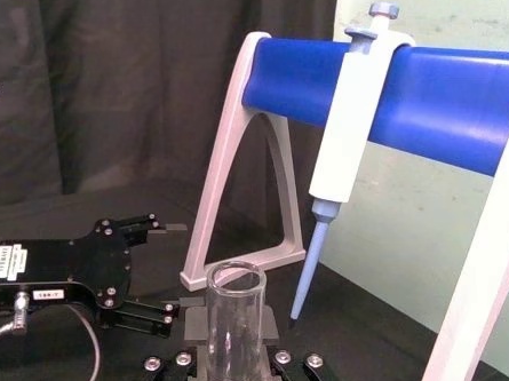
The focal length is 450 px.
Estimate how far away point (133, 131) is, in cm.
80.7
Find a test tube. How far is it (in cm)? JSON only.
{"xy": [235, 294], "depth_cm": 13.3}
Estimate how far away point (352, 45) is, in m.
0.305
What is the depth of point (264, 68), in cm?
43.9
